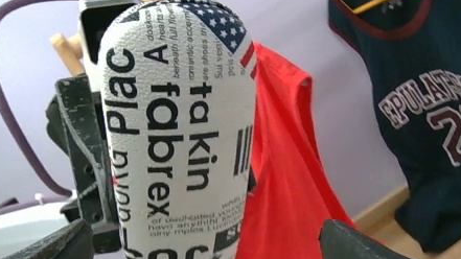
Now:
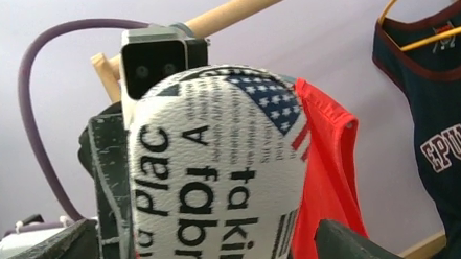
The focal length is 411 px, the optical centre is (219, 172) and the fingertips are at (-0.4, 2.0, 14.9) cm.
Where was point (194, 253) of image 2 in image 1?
[165, 169]
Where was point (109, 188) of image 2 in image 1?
[81, 140]
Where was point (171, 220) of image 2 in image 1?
[142, 137]
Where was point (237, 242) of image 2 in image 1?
[202, 157]
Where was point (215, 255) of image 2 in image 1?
[184, 170]
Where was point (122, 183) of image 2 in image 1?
[94, 135]
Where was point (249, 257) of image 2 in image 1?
[214, 172]
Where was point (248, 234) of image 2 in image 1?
[211, 148]
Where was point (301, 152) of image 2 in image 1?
[250, 70]
